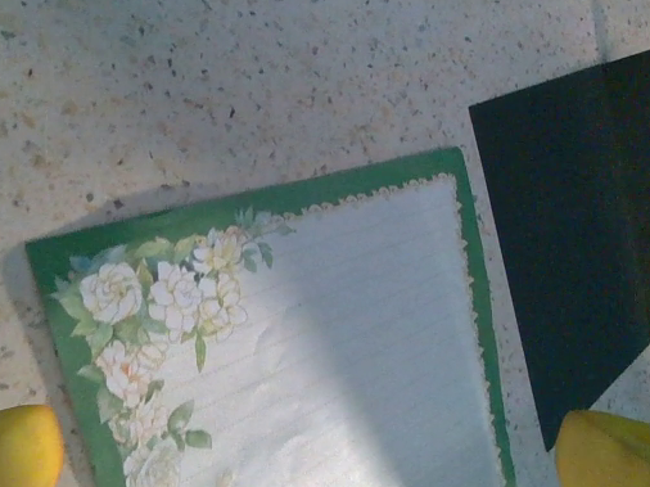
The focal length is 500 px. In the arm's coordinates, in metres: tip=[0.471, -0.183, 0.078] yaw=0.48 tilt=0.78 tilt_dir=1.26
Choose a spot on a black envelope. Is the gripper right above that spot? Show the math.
Black envelope: pixel (595, 153)
Spot straight below the gripper: (180, 377)
Error right in the picture ≈ 0.236 m
Error up in the picture ≈ 0.098 m
Picture right, in the arm's axes = (cos(yaw), sin(yaw)) = (cos(0.48), sin(0.48)) = (0.887, 0.462)
Picture up, in the arm's axes = (-sin(yaw), cos(yaw)) = (-0.462, 0.887)
Move = error right * picture right + error up * picture up = 0.236 * (0.887, 0.462) + 0.098 * (-0.462, 0.887) = (0.164, 0.196) m
New position = tip + move = (0.471, -0.183) + (0.164, 0.196) = (0.635, 0.013) m
Length of the move = sqrt(0.164^2 + 0.196^2) = 0.256 m
Lined up (within 0.02 m)? 0.256 >= 0.02, so no
